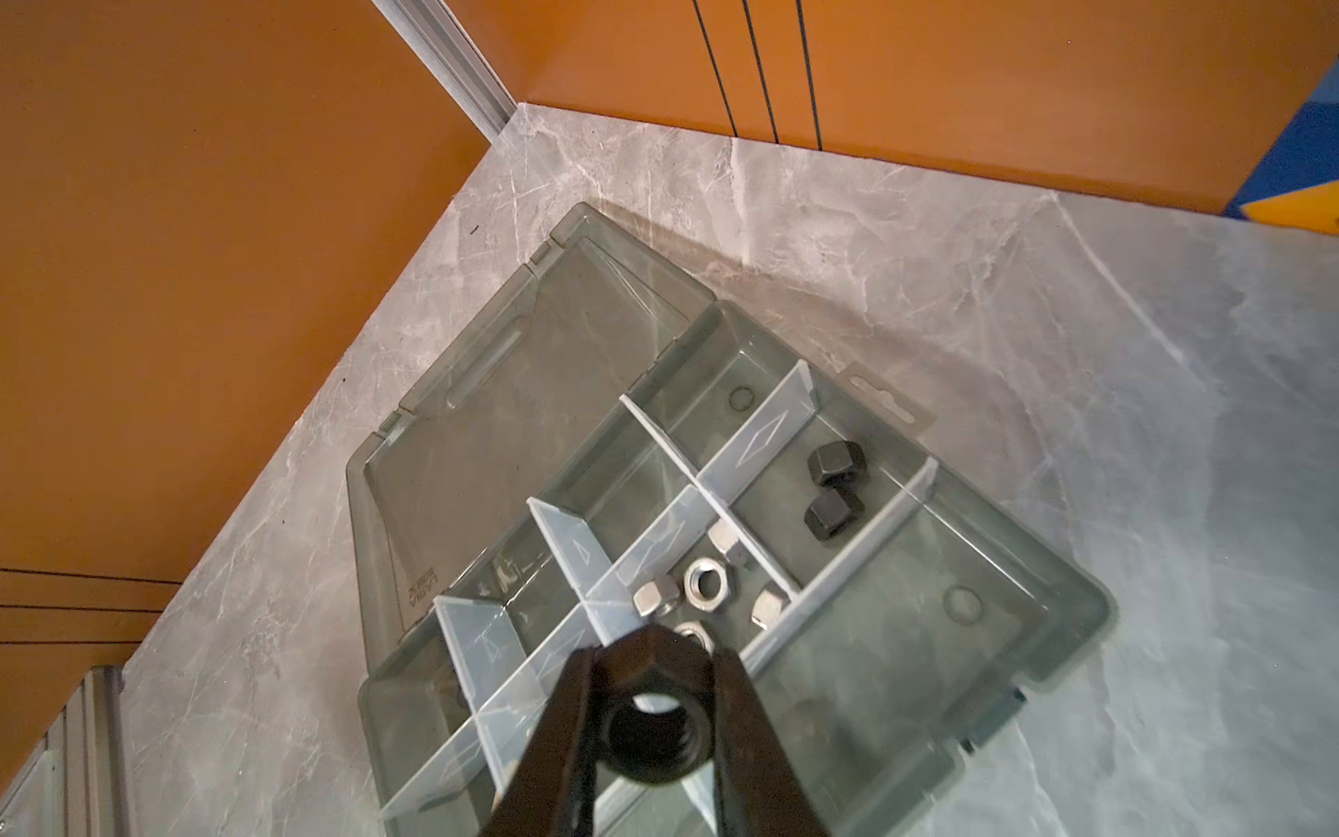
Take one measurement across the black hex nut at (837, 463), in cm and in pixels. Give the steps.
Actual span ≈ 2.6 cm
Endpoints: (808, 471), (864, 456)
Apparent span = √((864 − 808)² + (471 − 456)²) = 58 px
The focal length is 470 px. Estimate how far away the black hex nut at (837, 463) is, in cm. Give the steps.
Depth = focal length × actual span ÷ apparent span = 470 × 2.6 ÷ 58 = 21.1 cm
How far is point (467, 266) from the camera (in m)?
0.47
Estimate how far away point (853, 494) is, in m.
0.23
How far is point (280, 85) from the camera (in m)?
0.43
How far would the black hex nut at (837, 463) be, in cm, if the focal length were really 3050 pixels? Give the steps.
Depth = focal length × actual span ÷ apparent span = 3050 × 2.6 ÷ 58 = 136.7 cm
